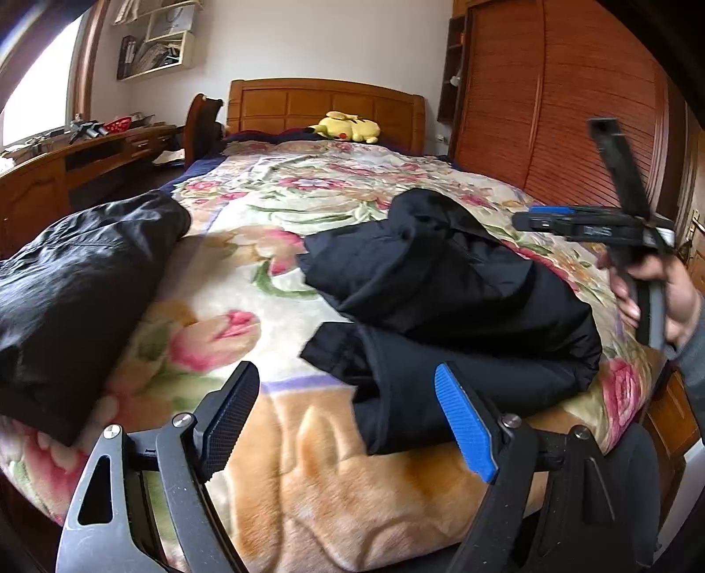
Give a pixel on a floral blanket, and its distance along the optical axis in cm. Answer: (x=273, y=211), 47.3 cm
How far would I have to move to get from the yellow plush toy near (x=348, y=127) to pixel (x=492, y=138) in a straight line in cm? Answer: About 86.2 cm
At which pixel can you see the wooden headboard, and how far away, in cm? Answer: (x=326, y=101), 147.9 cm
Point to a crumpled black garment. Answer: (x=445, y=299)
